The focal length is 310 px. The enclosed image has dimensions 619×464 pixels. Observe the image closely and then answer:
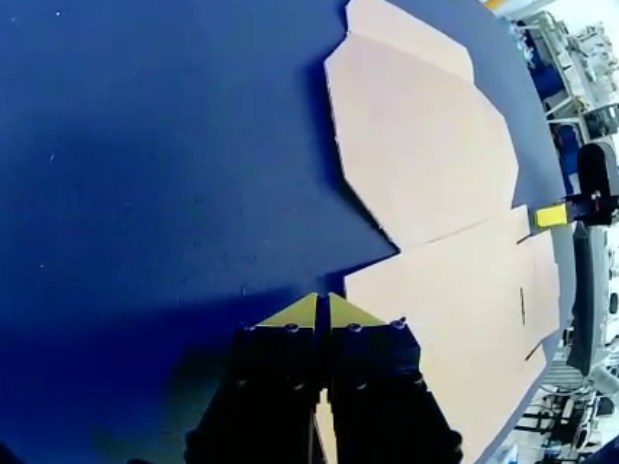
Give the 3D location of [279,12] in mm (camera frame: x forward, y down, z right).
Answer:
(135, -118, -18)

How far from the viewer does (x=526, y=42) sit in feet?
8.906

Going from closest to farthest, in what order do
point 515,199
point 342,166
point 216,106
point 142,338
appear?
point 142,338 < point 216,106 < point 342,166 < point 515,199

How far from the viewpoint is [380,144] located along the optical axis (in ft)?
0.520

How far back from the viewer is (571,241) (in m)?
0.496

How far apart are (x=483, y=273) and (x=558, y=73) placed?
4.431 meters

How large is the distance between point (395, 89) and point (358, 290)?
0.128m

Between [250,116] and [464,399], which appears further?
[464,399]

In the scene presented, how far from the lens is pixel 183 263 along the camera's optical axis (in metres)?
0.102

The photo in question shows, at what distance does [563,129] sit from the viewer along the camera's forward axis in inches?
113.21

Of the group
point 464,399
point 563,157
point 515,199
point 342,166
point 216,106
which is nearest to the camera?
point 216,106

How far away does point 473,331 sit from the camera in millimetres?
197

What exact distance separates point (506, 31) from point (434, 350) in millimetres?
722

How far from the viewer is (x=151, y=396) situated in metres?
0.088

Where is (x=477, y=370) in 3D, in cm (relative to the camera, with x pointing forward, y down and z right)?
(19.8, 11.5, 12.8)

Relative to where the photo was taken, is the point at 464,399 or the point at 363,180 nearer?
the point at 363,180

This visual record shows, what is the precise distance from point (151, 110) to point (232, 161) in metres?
0.039

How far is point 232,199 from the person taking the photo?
115mm

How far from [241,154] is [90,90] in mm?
68

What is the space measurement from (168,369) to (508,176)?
1.065 feet

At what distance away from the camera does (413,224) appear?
168 mm

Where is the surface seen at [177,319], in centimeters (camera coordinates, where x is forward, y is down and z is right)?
(9.8, 3.2, -4.6)

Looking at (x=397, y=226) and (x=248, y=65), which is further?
(x=397, y=226)
